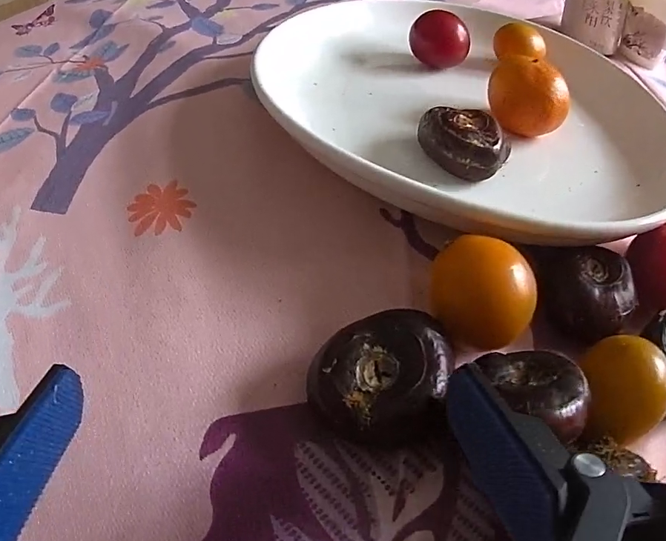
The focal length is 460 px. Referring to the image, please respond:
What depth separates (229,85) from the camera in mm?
261

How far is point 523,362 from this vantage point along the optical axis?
12.6cm

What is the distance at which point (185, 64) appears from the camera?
0.282 meters

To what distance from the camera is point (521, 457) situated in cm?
7.9

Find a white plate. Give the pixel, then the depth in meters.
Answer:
[322, 105], 0.238 meters

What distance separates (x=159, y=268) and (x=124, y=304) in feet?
0.069

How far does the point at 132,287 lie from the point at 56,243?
50 millimetres

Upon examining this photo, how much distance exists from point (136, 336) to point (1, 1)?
1.162 meters

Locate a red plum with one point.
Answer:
(440, 37)

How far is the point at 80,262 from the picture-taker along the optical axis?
169mm

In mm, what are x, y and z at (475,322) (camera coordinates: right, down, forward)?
(45, 17, 139)

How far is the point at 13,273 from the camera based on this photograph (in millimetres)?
163

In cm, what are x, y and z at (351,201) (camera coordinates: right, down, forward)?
(0.9, -3.0, 19.9)

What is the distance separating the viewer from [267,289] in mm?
167

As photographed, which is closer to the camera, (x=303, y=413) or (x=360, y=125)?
(x=303, y=413)

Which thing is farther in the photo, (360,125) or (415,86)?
(415,86)

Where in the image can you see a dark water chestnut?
(380, 376)

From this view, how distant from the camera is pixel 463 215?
0.487 ft

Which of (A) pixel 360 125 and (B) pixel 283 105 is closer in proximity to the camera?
(B) pixel 283 105

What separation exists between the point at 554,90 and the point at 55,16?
0.497m
